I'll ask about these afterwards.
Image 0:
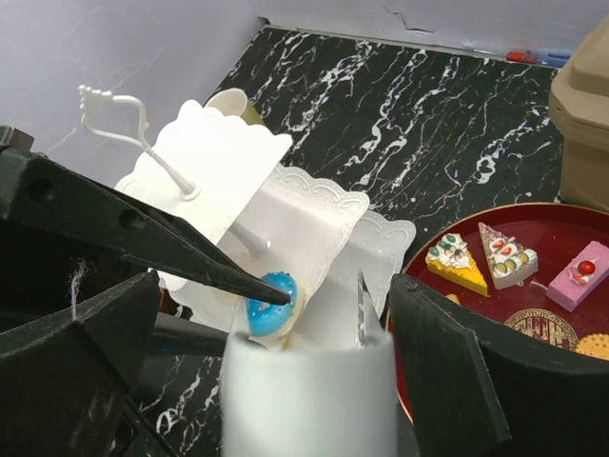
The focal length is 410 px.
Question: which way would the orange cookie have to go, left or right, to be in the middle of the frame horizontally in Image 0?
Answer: Left.

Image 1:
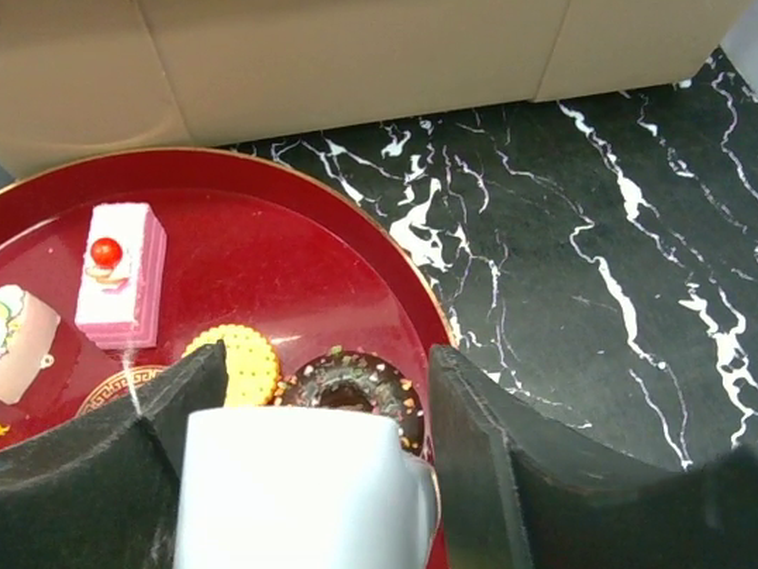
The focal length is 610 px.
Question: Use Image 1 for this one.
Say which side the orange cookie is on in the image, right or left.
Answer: Left.

